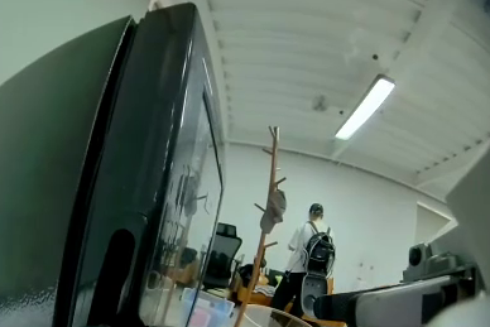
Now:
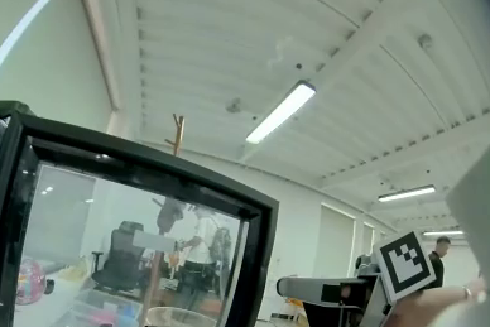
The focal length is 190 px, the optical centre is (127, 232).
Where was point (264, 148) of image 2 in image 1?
[355, 143]
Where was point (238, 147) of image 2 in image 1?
[328, 142]
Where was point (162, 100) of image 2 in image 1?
[247, 102]
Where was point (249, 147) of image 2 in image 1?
[339, 142]
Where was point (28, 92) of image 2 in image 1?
hidden
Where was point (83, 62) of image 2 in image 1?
hidden
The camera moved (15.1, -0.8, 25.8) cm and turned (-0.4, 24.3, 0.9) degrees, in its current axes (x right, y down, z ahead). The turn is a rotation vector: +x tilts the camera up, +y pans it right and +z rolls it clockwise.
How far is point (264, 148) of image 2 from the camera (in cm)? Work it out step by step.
Match in image 1: (355, 143)
Lens distortion: too large to triangulate
Depth by eye: about 272.5 cm
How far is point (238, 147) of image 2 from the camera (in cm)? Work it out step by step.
Match in image 1: (328, 142)
Lens distortion: too large to triangulate
Depth by eye: about 298.3 cm
